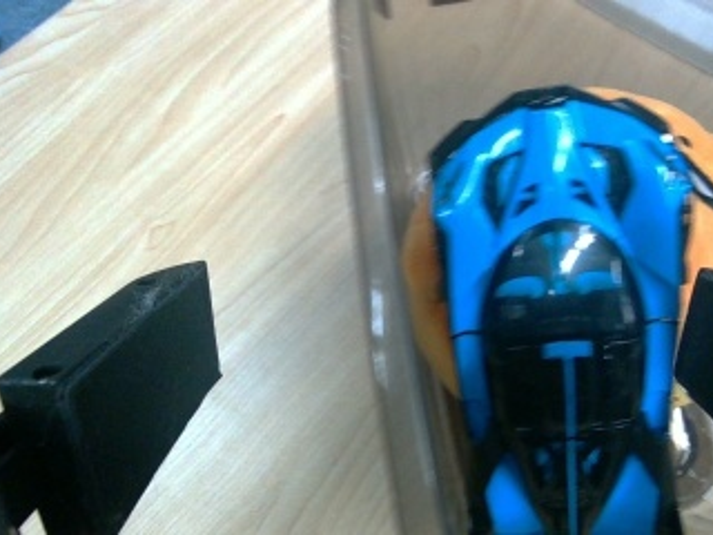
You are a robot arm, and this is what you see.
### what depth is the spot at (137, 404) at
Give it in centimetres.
about 7 centimetres

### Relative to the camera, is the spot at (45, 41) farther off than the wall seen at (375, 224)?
yes

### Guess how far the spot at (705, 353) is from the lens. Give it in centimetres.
about 8 centimetres

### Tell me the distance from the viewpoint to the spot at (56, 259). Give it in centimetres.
about 29 centimetres

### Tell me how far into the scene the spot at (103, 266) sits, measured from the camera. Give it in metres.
about 0.29 metres

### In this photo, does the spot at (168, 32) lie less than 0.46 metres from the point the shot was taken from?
yes

